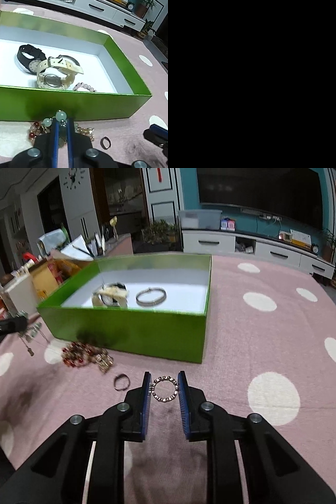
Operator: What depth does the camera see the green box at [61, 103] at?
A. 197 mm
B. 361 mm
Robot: A
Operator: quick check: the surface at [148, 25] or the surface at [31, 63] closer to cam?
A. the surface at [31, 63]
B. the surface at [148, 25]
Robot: A
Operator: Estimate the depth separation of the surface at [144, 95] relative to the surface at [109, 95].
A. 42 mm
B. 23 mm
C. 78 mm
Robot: A
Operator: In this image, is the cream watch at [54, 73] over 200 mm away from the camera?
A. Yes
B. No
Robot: A
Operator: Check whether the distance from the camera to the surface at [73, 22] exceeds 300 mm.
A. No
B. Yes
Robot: B
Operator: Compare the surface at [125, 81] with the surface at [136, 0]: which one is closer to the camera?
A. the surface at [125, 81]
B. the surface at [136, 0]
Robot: A
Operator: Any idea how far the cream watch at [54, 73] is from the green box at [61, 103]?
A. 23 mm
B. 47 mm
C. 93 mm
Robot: C
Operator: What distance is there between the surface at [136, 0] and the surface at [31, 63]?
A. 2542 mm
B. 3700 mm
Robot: A
